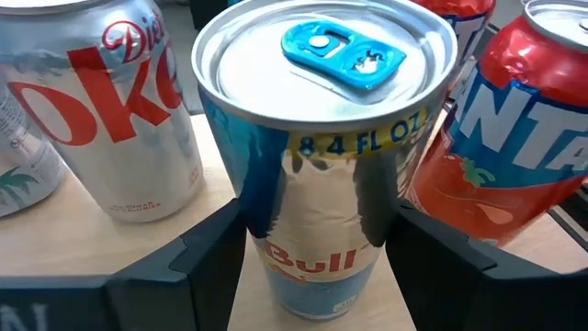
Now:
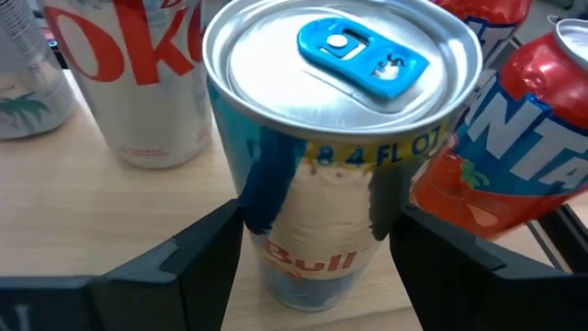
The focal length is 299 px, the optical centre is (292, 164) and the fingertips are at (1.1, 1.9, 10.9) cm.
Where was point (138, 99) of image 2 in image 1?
[119, 156]
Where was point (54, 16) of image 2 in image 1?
[19, 90]
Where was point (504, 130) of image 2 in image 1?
[497, 121]
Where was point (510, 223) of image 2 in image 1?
[527, 217]
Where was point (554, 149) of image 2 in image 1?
[553, 132]
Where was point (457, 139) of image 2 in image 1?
[452, 138]
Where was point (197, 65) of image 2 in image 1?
[174, 112]
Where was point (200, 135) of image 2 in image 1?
[191, 179]
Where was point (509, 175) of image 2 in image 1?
[513, 166]
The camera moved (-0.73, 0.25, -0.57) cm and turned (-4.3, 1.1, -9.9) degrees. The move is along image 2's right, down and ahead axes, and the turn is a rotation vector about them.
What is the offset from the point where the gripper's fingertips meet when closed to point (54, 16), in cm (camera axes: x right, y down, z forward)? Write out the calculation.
Same point in image 1: (19, 90)
Lens distortion: small
Corrected for the turn = (19, 90) rotated by (4.3, -1.1, 9.9) degrees = (20, 15)
Shift in x = 20 - 54 = -34 px
Pixels from centre = 20 - 292 = -272 px
Depth = (focal length * move right - pixels from centre * move ahead) / shift = (299 * (-0.73) - (-272) * (-0.57)) / (-34) = (-218.27 - 155.04) / (-34) = -373.31 / (-34) = 11.0 cm
Right of the camera: about -8.9 cm
Down from the camera: about -5.5 cm
Offset = (right, down, depth) - fingertips = (-8.9, -5.5, 11.0) - (1.1, 1.9, 10.9) = (-10.0, -7.4, 0.1) cm
Between the fingers? no
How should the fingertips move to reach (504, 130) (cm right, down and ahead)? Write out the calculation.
Same point in image 1: (497, 121)
Lens distortion: small
Corrected for the turn = (497, 121) rotated by (4.3, -1.1, 9.9) degrees = (497, 134)
Shift in x = 497 - 504 = -7 px, too small to triangulate
Depth: about 12.7 cm
Right of the camera: about 9.2 cm
Down from the camera: about -1.5 cm
Offset = (right, down, depth) - fingertips = (9.2, -1.5, 12.7) - (1.1, 1.9, 10.9) = (8.1, -3.4, 1.8) cm
Between the fingers? no
